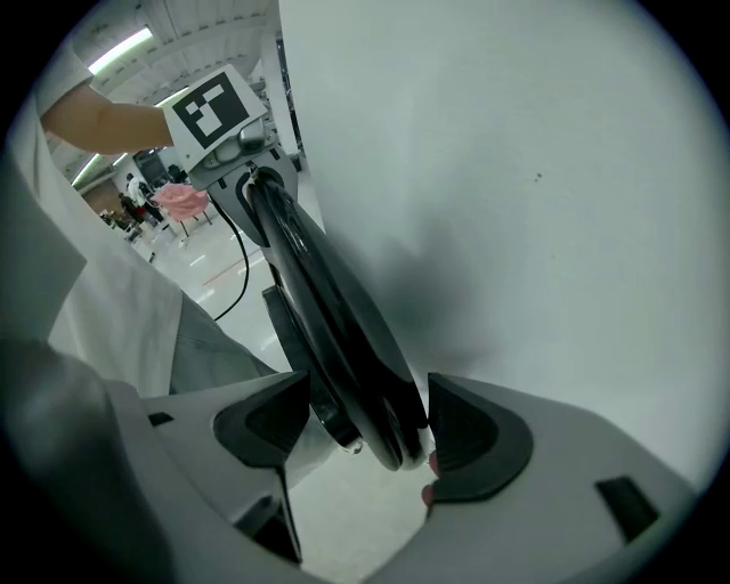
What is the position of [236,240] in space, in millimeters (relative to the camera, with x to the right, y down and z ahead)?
(-1559, -607, 1722)

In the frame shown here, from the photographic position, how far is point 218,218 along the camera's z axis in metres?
2.123

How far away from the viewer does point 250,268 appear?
1.442m

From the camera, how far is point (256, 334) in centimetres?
108.2

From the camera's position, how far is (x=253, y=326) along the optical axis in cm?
111.8

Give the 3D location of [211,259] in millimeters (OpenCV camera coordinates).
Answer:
(-1804, -365, 1577)

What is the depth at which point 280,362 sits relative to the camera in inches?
38.55

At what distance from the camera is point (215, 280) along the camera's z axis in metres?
1.398

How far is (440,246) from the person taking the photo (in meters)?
0.120

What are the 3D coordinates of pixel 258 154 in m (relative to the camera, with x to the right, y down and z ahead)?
(-0.121, -0.151, 0.142)

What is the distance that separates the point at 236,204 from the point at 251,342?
1209 millimetres

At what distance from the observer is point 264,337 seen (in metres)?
1.073

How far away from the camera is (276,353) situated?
1.011 m
